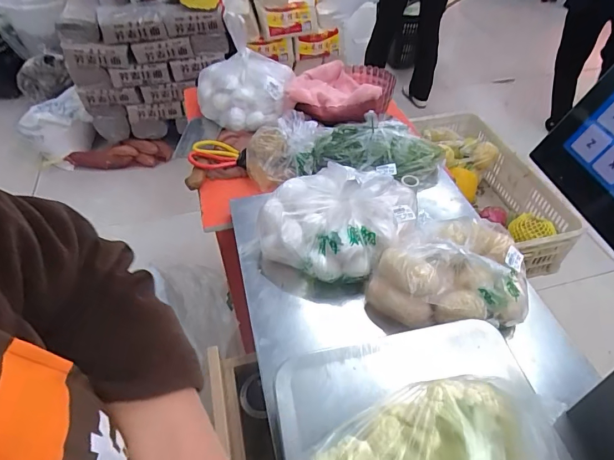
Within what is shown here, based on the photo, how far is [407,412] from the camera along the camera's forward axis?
347 millimetres

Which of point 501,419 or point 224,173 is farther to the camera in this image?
point 224,173

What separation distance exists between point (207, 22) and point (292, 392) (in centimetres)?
189.6

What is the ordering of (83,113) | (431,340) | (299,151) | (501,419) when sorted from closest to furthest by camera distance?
1. (501,419)
2. (431,340)
3. (299,151)
4. (83,113)

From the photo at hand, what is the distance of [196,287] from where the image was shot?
110.7cm

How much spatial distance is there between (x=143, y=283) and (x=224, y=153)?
2.175 feet

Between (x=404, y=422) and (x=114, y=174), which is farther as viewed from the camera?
(x=114, y=174)

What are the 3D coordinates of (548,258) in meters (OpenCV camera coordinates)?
(0.691, 0.082, 1.144)

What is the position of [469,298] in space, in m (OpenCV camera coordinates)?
(0.226, 0.095, 0.563)

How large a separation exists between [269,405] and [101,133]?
2.23 m

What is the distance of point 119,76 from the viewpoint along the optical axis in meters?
2.06

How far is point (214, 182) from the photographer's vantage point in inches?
36.50

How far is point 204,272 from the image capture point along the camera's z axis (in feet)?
3.60

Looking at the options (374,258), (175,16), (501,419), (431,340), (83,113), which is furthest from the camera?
(83,113)

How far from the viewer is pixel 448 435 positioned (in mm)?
351

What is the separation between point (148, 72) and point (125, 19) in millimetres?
242

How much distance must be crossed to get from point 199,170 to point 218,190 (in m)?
0.08

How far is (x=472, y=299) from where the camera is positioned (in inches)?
22.24

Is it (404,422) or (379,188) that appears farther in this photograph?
(379,188)

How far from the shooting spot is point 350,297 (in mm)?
681

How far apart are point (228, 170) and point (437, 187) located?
0.47 m

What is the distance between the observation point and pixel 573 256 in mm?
1801

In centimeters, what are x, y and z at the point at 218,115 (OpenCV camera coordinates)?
(-22.4, -29.4, 108.9)
